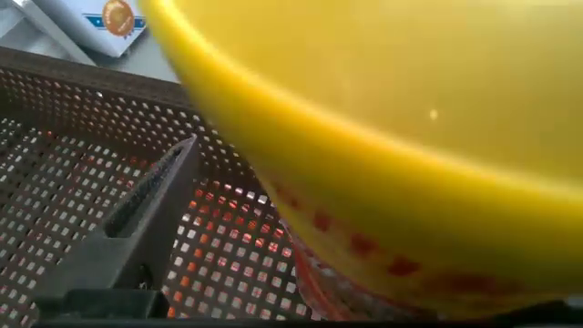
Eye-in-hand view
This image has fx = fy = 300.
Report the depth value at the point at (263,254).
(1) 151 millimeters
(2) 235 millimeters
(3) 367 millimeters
(2)
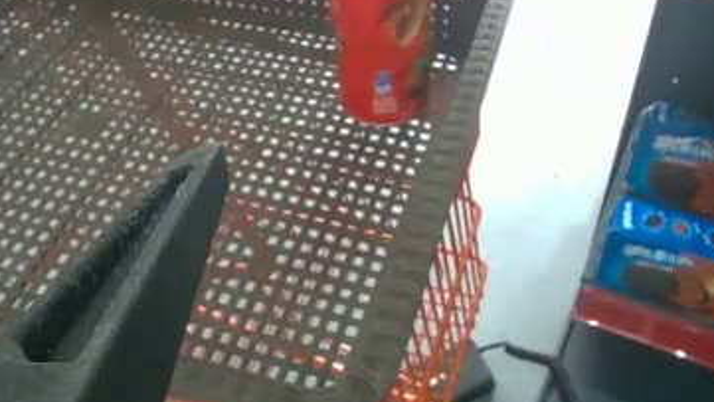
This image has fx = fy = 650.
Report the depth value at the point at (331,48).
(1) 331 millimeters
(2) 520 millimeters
(2)
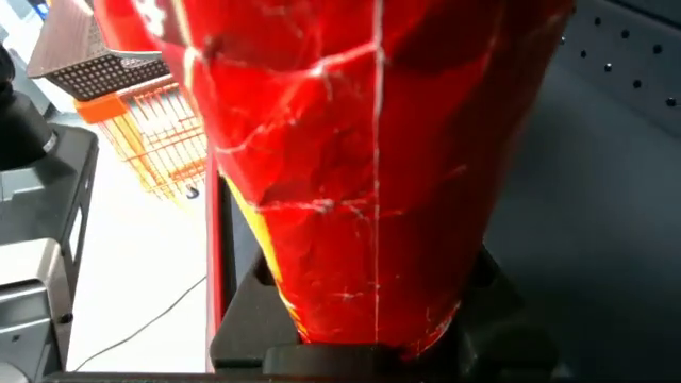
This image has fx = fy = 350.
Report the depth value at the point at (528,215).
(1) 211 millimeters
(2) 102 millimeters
(1)
